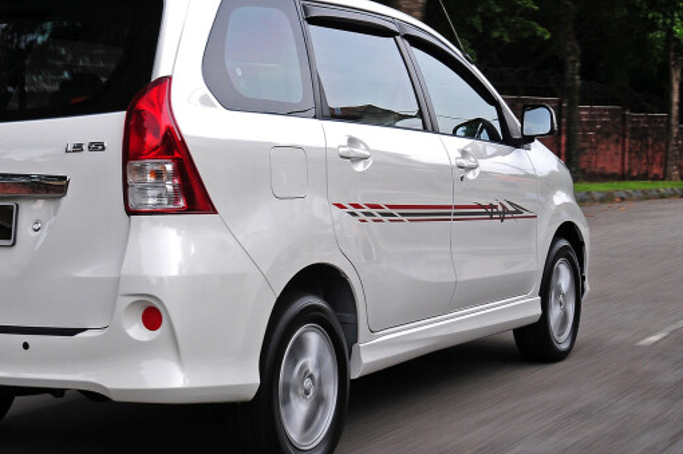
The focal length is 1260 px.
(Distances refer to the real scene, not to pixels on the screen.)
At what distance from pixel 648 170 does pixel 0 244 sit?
38.2 meters

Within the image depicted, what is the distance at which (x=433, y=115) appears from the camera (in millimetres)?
5981

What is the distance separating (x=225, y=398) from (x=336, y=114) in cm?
137

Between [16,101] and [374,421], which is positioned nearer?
[16,101]

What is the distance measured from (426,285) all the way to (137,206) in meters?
1.89

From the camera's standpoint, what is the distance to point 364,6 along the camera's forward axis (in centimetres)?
565

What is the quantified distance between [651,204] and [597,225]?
6868mm

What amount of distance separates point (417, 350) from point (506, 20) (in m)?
26.4

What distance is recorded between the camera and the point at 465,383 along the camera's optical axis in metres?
6.67

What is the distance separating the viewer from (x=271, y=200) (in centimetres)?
454

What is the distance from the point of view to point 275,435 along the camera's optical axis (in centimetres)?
451

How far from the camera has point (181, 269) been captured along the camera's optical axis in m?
4.15

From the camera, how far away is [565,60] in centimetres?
2655

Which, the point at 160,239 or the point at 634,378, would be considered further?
the point at 634,378

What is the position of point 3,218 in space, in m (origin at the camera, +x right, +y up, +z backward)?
(-1.17, 0.03, -4.27)

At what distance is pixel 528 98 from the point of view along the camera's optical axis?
33770 millimetres

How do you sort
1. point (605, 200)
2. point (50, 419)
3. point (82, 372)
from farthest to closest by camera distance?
point (605, 200)
point (50, 419)
point (82, 372)

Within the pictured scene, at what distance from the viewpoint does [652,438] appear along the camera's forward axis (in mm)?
5482

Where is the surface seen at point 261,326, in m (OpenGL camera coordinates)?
(-0.28, -0.35, -4.41)

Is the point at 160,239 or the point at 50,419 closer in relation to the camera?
the point at 160,239

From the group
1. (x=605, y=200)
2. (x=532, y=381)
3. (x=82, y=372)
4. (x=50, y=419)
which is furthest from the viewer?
(x=605, y=200)

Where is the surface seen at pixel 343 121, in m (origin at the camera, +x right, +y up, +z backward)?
(0.01, 0.43, -5.12)

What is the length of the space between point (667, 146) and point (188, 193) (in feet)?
111
